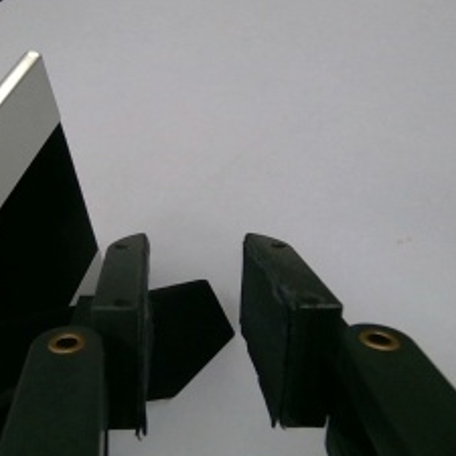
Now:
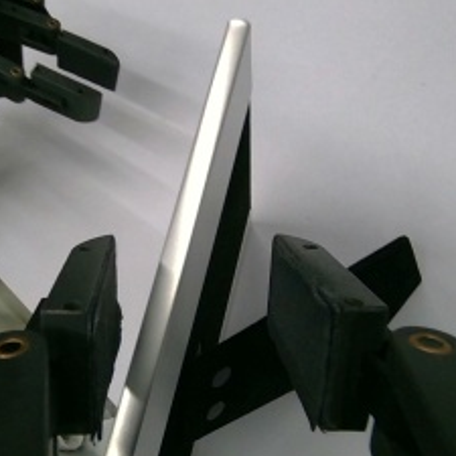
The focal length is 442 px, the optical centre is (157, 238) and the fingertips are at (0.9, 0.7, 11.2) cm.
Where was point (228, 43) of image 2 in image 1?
[21, 65]
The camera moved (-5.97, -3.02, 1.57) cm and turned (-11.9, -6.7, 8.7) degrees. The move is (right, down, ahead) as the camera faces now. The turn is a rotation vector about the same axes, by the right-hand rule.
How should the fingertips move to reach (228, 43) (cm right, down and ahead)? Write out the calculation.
Same point in image 1: (21, 65)
Lens distortion: small
Corrected for the turn = (21, 65) rotated by (11.9, 6.7, -8.7) degrees = (31, -22)
Parallax in x = 31 - 228 = -197 px
Pixels from centre = 31 - 157 = -126 px
Depth = (focal length * move right - pixels from centre * move ahead) / parallax = (442 * (-5.97) - (-126) * 1.57) / (-197) = (-2638.74 - (-197.82)) / (-197) = -2440.92 / (-197) = 12.4 cm
Right of the camera = (x - centre x) * depth / focal length = (228 - 157) * 12.4 / 442 = 2.0 cm
Down from the camera = (y - centre y) * depth / focal length = (43 - 238) * 12.4 / 442 = -5.5 cm
Offset = (right, down, depth) - fingertips = (2.0, -5.5, 12.4) - (0.9, 0.7, 11.2) = (1.1, -6.2, 1.2) cm
Between the fingers? no
